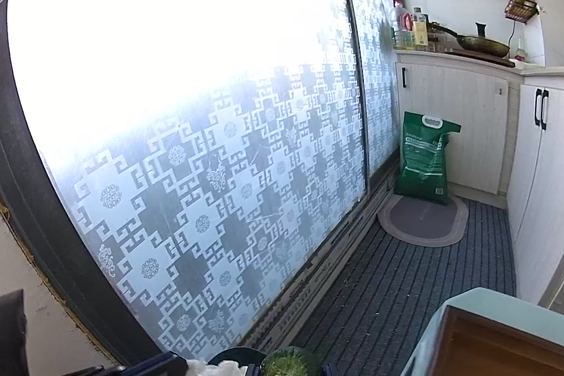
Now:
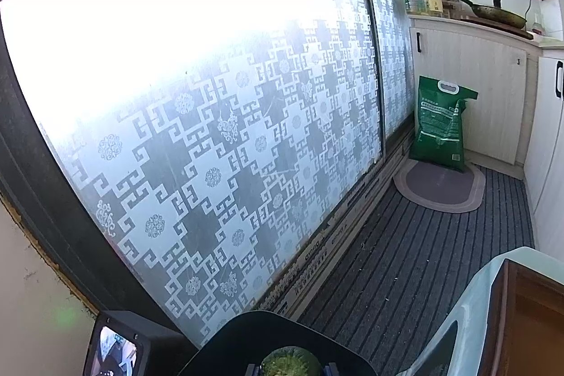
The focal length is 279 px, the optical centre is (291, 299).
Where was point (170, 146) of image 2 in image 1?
[164, 196]
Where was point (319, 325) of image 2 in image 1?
hidden
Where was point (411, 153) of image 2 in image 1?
[396, 188]
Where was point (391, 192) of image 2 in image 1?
[375, 228]
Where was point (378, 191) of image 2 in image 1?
[362, 228]
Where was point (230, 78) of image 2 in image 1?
[219, 130]
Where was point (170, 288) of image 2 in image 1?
[163, 324]
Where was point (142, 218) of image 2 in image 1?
[139, 261]
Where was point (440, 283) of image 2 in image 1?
[420, 316]
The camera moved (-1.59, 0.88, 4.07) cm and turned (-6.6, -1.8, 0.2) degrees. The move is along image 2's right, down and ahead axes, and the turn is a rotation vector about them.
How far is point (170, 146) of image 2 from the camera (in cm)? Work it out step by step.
In image 1: (164, 196)
Lens distortion: too large to triangulate
Depth ≈ 27.4 cm
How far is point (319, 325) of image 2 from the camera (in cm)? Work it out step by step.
In image 1: hidden, so can't triangulate
Depth ≈ 66.9 cm
